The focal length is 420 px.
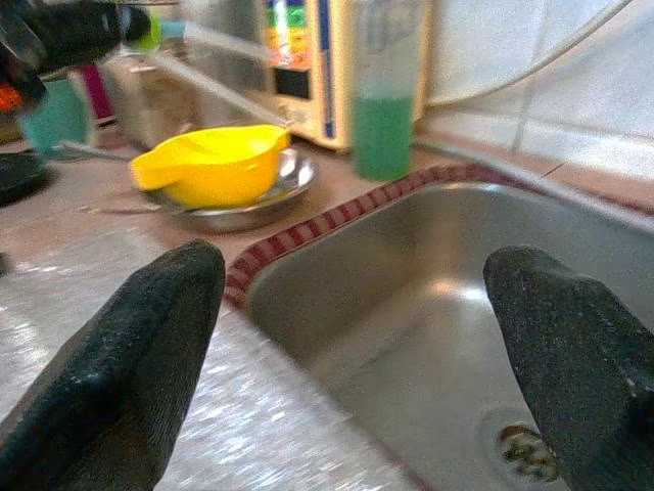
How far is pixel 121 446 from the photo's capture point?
5.8cm

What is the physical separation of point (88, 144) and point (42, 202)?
12.9 cm

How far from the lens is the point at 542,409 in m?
0.079

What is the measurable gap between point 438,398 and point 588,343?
357 millimetres

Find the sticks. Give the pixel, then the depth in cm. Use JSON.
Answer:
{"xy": [225, 39], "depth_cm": 44.9}

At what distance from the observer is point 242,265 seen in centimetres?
30.6

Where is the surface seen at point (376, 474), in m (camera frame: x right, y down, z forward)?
(0.018, 0.079, 0.138)

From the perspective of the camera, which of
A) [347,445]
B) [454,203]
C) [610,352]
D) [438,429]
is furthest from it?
[454,203]

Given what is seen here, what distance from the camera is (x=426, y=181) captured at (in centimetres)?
43.8

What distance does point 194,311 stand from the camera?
79 mm

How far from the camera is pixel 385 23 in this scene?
0.347 meters

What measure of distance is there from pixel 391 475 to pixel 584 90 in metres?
0.431

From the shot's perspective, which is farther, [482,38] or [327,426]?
[482,38]

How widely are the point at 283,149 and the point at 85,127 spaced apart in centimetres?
30.2

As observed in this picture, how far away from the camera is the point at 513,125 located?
476mm

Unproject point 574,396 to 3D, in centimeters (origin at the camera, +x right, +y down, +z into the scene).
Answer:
(4.2, 2.6, 6.9)

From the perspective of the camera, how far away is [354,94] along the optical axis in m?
0.397

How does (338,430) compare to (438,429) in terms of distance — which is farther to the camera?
(438,429)

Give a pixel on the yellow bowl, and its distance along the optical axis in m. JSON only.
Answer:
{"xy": [213, 165], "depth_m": 0.314}
